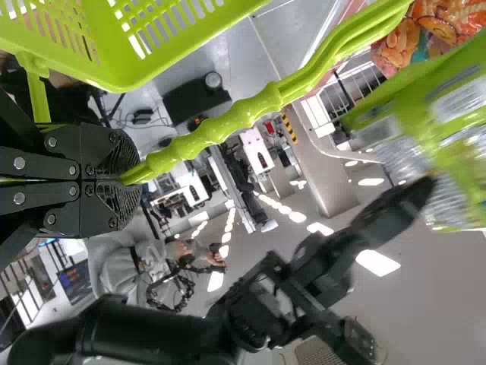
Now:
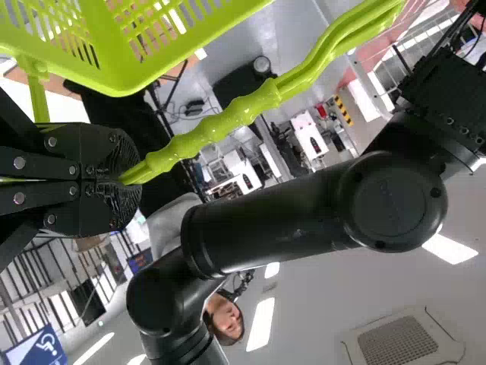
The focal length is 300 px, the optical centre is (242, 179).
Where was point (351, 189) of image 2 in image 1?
moved
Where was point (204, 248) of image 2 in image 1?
moved
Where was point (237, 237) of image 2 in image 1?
moved
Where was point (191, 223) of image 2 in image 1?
moved
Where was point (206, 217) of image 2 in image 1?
moved
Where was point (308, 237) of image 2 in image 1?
moved
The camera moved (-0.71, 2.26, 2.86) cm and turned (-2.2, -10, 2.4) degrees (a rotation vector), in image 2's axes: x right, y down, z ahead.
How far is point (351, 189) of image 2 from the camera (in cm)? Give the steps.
In image 1: it moved, so can't triangulate
Depth by eye: about 22.5 cm
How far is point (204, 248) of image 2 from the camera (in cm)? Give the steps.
In image 1: it moved, so can't triangulate
Depth by eye: about 28.2 cm
